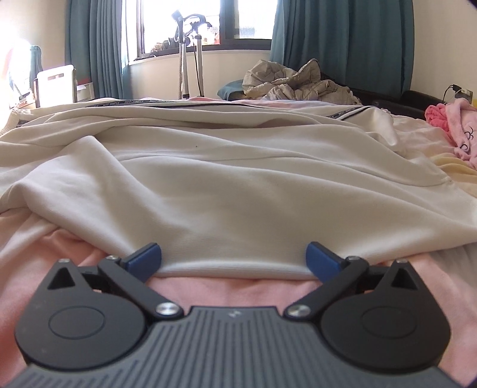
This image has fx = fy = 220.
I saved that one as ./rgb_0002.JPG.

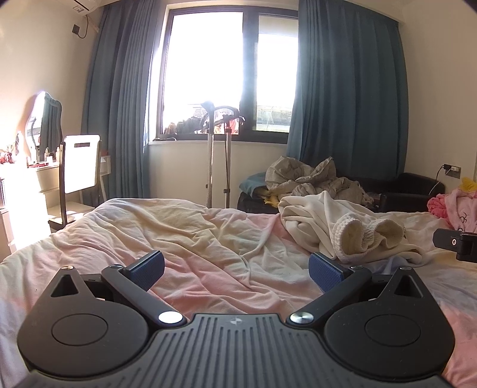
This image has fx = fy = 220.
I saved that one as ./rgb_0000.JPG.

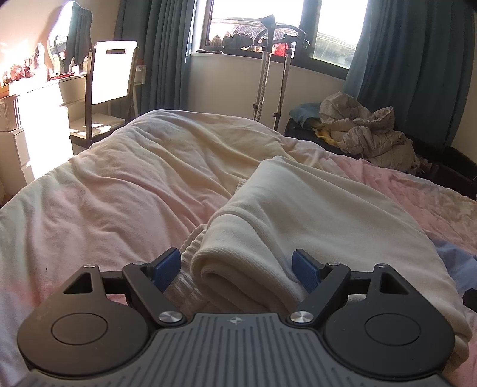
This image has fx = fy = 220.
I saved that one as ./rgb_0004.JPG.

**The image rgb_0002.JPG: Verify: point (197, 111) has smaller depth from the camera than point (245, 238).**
No.

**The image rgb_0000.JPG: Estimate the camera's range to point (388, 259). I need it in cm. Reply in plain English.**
It's about 42.1 cm away.

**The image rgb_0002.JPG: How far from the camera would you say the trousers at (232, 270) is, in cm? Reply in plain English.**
That's 14.7 cm.

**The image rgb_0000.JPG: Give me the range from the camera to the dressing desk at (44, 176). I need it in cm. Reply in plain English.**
92.2 cm or so.

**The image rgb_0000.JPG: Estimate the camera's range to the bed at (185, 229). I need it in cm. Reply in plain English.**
About 51.8 cm from the camera.

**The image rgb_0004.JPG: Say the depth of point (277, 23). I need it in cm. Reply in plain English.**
It's about 106.6 cm away.

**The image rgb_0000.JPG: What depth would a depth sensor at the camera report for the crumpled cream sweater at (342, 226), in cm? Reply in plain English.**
40.0 cm, roughly.

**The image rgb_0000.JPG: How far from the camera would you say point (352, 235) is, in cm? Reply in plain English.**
I'd estimate 39.9 cm.

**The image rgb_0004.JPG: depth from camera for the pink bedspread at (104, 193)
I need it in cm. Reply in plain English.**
24.6 cm.

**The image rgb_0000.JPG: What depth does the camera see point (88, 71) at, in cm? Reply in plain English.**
The camera is 151.5 cm from point (88, 71).

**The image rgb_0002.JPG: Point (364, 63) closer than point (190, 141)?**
No.

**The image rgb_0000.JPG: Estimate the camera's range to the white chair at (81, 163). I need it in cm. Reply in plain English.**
Somewhere near 113.0 cm.

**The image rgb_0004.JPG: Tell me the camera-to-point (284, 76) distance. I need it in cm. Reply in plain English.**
It's about 112.4 cm away.

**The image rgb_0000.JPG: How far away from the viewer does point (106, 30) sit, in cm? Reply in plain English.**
Roughly 142.2 cm from the viewpoint.

